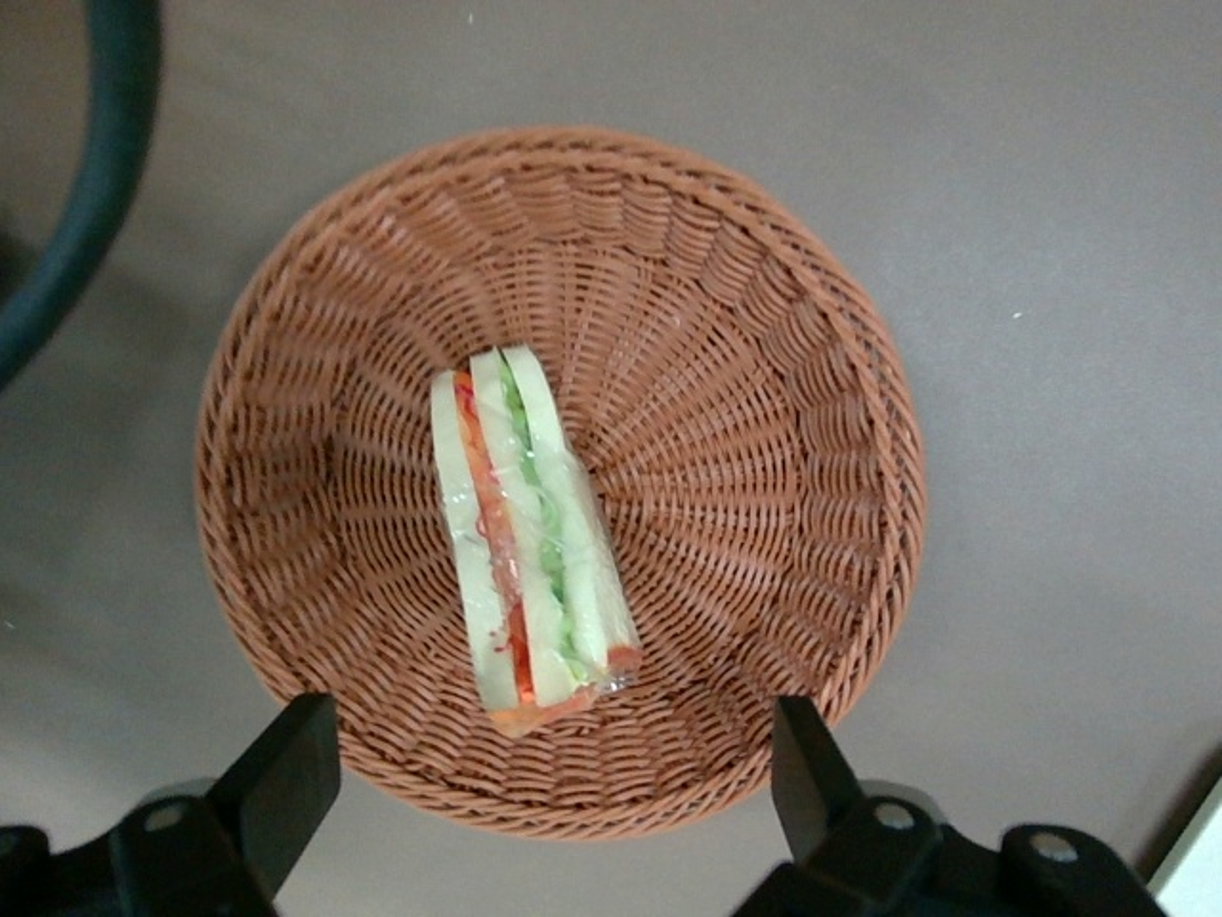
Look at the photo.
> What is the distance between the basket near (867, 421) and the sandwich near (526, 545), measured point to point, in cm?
13.8 cm
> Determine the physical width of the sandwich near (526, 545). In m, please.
0.052 m
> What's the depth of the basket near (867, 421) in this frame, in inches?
11.1 in
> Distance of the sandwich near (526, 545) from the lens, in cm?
25.3 cm
